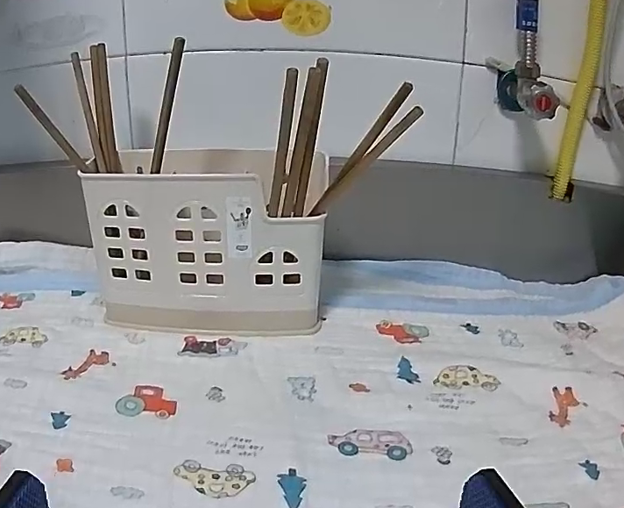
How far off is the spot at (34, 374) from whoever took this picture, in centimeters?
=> 38.5 cm
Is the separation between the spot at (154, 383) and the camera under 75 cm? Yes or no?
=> yes
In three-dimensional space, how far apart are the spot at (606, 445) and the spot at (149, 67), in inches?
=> 20.6 in
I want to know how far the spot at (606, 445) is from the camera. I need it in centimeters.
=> 34.5 cm
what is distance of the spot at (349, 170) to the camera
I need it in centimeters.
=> 39.7 cm
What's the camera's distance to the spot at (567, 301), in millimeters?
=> 531 mm
